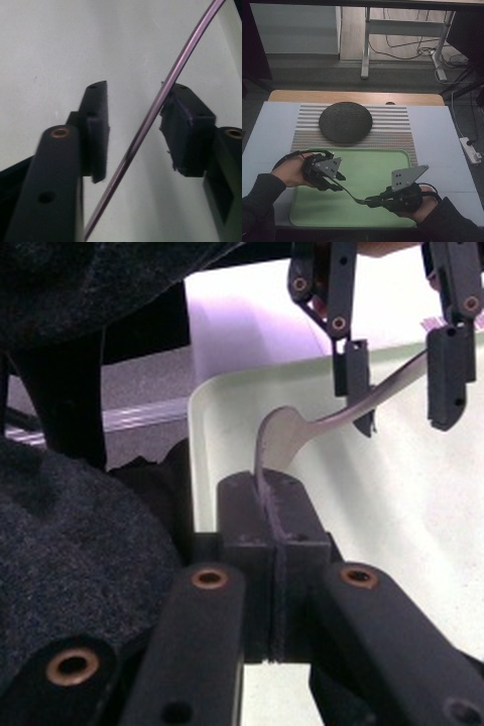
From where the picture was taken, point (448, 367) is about 7 in away.
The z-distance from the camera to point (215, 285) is 18 in.
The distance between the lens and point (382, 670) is 2 in.
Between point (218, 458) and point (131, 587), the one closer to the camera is point (131, 587).
